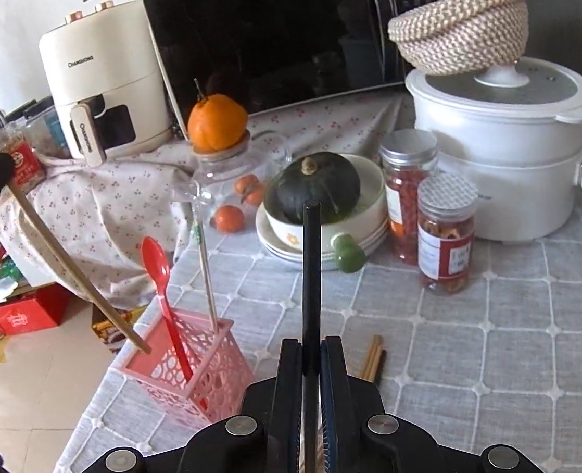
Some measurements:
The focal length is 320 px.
- nearest pick (the black chopstick at 311,269, the white pot at 501,144): black chopstick
- the point at 101,366 to the dark squash at 316,185 depth separation (cm): 38.8
- camera depth of the air fryer at 100,76 (cm): 56.4
- the point at 223,333 distance to camera (cm): 28.5
- the point at 551,314 distance to camera (cm): 31.8
- the red spoon at 163,284 camera depth (cm): 30.8
